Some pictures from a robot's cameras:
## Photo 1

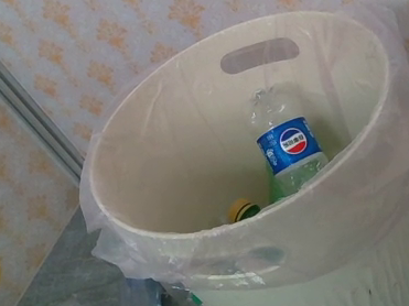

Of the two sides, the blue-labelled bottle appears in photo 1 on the right.
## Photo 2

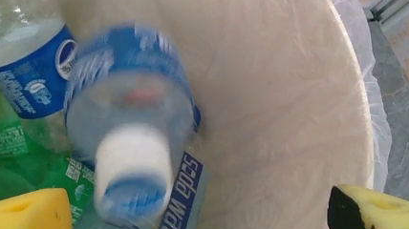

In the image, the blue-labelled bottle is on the left.
